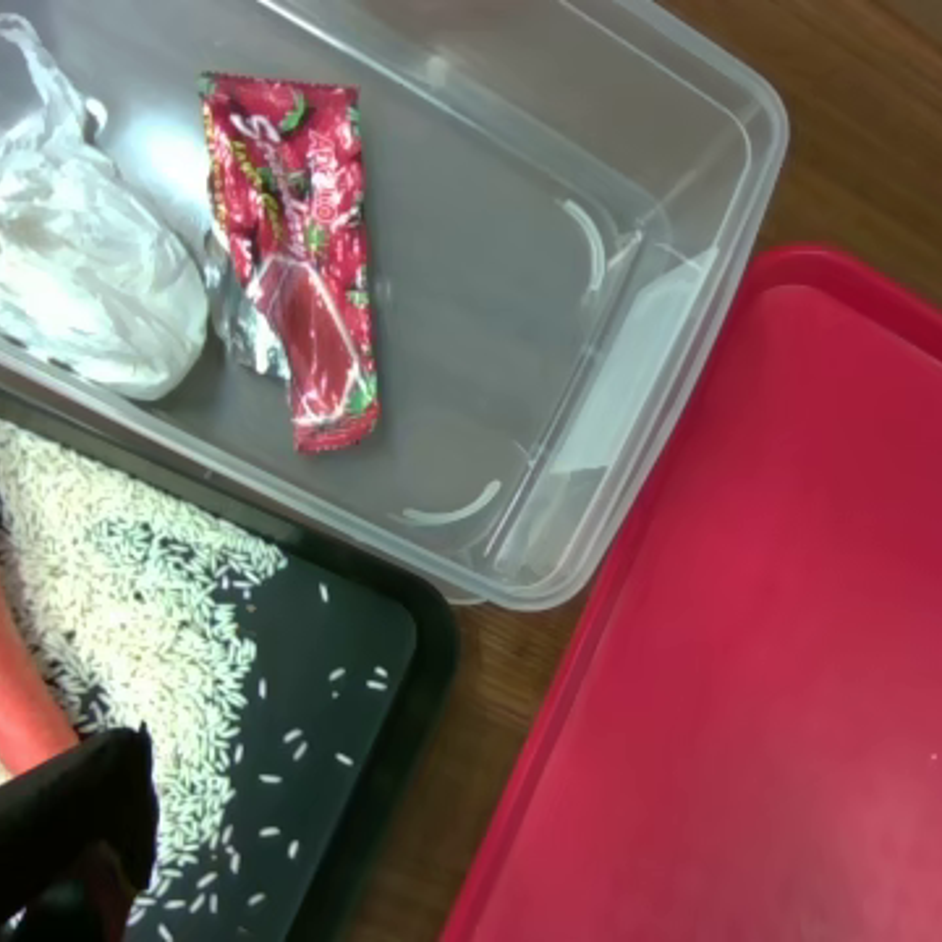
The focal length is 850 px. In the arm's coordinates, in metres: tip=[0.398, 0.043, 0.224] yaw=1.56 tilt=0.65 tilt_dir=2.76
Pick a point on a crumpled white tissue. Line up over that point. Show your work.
Crumpled white tissue: pixel (61, 249)
Spot straight below the gripper: (404, 646)
Gap right in the image ≈ -0.113 m
Gap up in the image ≈ 0.123 m
Image right, in the arm's axes = (cos(yaw), sin(yaw)) = (cos(1.56), sin(1.56)) = (0.011, 1.000)
Image up, in the arm's axes = (-sin(yaw), cos(yaw)) = (-1.000, 0.011)
Move = gap right × image right + gap up × image up = -0.113 × (0.011, 1.000) + 0.123 × (-1.000, 0.011) = (-0.124, -0.112) m
Goal = tip + move = (0.398, 0.043) + (-0.124, -0.112) = (0.274, -0.069) m
Length of the move = √((-0.124)² + (-0.112)²) = 0.167 m
Already lined up (within 0.02 m)? 0.167 ≥ 0.02, so no
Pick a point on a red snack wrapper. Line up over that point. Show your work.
Red snack wrapper: pixel (296, 249)
Spot straight below the gripper: (404, 646)
Gap right in the image ≈ -0.046 m
Gap up in the image ≈ 0.143 m
Image right, in the arm's axes = (cos(yaw), sin(yaw)) = (cos(1.56), sin(1.56)) = (0.011, 1.000)
Image up, in the arm's axes = (-sin(yaw), cos(yaw)) = (-1.000, 0.011)
Move = gap right × image right + gap up × image up = -0.046 × (0.011, 1.000) + 0.143 × (-1.000, 0.011) = (-0.144, -0.044) m
Goal = tip + move = (0.398, 0.043) + (-0.144, -0.044) = (0.254, -0.001) m
Length of the move = √((-0.144)² + (-0.044)²) = 0.151 m
Already lined up (within 0.02 m)? 0.151 ≥ 0.02, so no
